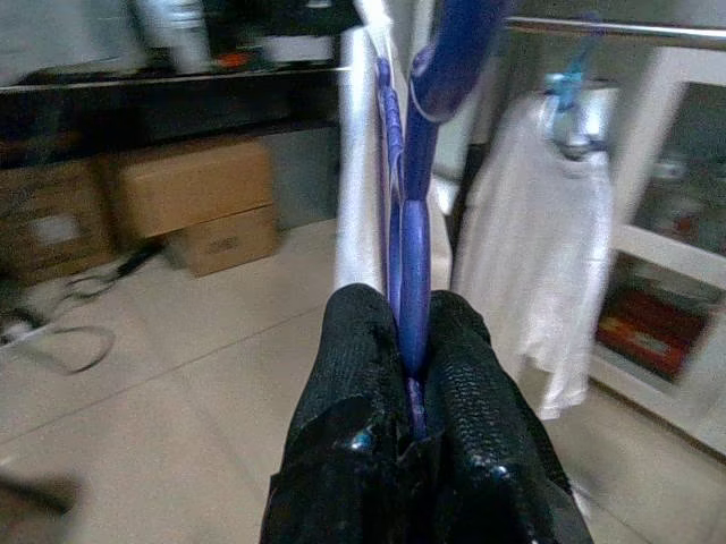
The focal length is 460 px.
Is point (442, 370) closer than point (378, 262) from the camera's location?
Yes

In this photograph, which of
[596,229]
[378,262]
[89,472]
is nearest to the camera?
[378,262]

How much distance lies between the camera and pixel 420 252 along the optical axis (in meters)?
0.079

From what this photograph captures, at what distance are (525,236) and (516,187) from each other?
76 mm

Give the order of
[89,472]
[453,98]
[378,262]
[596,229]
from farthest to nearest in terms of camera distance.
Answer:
[89,472] > [596,229] > [378,262] > [453,98]

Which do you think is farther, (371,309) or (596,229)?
(596,229)

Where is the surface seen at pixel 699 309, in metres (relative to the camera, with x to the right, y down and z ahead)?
(0.751, 0.088, 1.010)

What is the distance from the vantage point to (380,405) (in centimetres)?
6.1

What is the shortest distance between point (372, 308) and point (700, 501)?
1.210 metres

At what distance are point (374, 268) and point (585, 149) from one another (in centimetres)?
48.5

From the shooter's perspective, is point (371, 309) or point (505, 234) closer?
point (371, 309)

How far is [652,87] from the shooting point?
910 mm

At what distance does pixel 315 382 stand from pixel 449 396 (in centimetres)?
1.9

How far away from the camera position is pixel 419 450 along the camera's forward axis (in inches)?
2.43

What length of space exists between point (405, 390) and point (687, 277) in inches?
44.98

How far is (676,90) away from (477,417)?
108.9cm

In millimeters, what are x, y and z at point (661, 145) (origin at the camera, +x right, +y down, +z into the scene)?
(620, -257, 936)

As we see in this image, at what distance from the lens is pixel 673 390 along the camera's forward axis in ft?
3.503

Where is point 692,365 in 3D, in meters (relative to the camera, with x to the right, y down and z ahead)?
(0.734, 0.210, 1.008)

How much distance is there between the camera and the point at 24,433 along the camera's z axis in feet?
3.414

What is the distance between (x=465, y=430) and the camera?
0.059 m

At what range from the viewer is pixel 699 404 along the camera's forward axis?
101.5 cm

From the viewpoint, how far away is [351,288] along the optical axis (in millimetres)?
86
